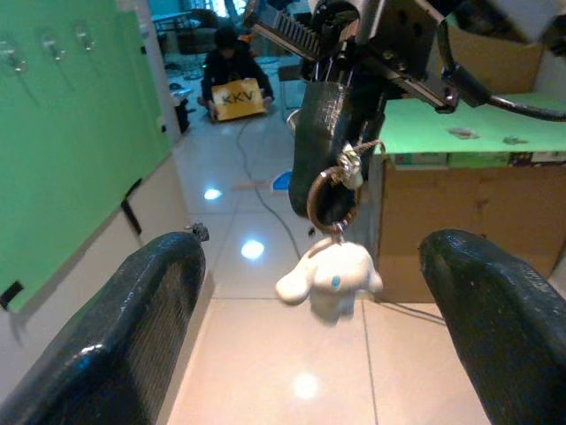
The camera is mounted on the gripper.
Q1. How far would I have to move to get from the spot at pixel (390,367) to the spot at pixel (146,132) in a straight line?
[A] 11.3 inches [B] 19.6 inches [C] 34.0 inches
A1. [C]

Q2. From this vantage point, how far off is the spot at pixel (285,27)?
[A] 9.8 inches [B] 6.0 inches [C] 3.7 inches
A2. [B]

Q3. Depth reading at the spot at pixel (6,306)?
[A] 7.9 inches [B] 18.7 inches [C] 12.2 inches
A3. [B]

